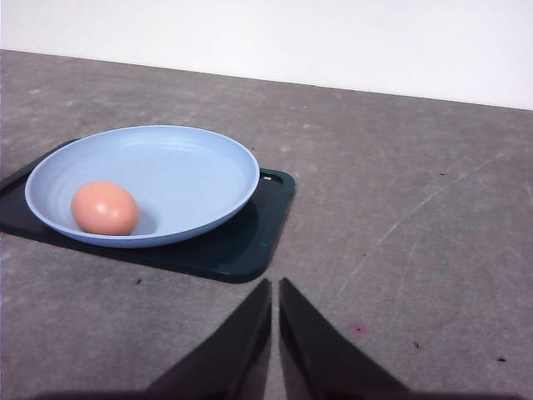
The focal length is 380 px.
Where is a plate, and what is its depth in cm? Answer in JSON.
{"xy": [189, 177], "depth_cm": 38.1}
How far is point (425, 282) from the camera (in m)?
0.29
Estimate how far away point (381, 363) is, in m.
0.23
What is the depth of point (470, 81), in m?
0.65
